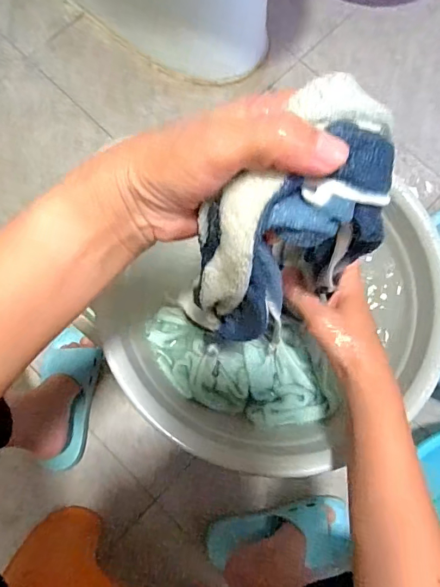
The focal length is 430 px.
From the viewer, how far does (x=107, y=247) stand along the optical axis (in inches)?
8.38

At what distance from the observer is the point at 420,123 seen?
0.839 meters

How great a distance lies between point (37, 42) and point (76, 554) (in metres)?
0.916

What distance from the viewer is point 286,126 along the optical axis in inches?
6.55

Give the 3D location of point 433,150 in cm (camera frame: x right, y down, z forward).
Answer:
(40.8, -27.3, 82.9)

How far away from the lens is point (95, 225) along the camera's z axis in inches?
8.00

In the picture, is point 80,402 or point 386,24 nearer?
point 80,402

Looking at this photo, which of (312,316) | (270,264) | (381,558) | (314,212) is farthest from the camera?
(312,316)

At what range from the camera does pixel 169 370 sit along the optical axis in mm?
451

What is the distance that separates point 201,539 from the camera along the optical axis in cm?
66.3

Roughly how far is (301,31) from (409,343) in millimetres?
730

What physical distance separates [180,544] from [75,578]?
0.151 metres

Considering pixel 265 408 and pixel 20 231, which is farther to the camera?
pixel 265 408

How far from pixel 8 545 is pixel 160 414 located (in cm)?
42.8

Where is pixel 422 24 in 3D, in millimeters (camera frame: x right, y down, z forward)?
(415, -551, 888)

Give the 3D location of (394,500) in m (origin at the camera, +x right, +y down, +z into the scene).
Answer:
(0.116, 0.138, 0.288)

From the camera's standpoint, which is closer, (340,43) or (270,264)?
(270,264)

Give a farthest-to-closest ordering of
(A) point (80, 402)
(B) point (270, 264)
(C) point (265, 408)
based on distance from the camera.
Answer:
(A) point (80, 402)
(C) point (265, 408)
(B) point (270, 264)

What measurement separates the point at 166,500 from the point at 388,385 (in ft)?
1.572

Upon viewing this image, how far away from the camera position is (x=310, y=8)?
0.890 meters

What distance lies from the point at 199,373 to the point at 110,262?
0.250 meters

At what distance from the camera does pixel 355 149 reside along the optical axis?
0.591 feet

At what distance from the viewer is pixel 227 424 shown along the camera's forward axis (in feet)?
1.423
